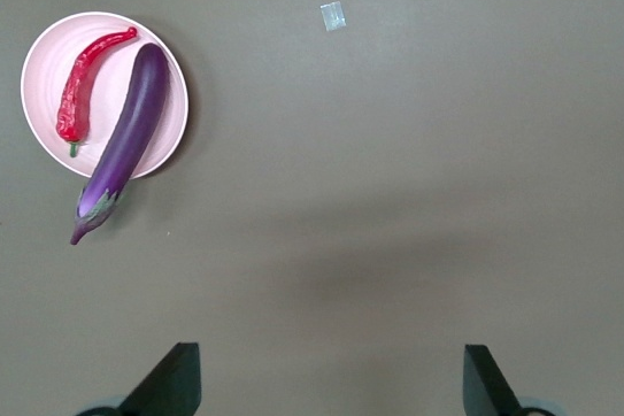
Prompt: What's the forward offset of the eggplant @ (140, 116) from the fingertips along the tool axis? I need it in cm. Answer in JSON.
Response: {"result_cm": 35.5}

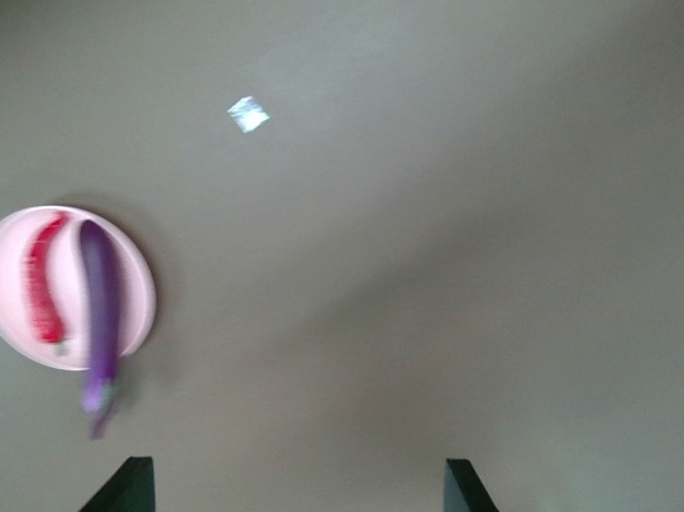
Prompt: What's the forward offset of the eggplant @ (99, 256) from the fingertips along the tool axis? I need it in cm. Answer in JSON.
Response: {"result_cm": 37.2}

